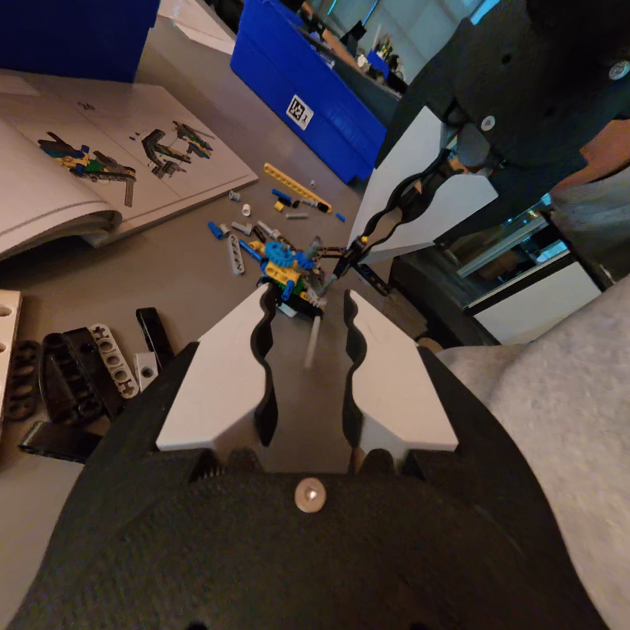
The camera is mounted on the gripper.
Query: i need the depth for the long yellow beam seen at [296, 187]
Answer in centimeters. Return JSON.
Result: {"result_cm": 33.7}
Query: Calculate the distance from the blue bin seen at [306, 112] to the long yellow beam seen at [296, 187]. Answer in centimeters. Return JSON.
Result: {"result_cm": 19.2}
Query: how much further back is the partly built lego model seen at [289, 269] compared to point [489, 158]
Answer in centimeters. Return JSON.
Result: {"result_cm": 4.4}
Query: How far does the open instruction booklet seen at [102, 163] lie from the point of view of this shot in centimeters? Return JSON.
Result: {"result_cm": 17.5}
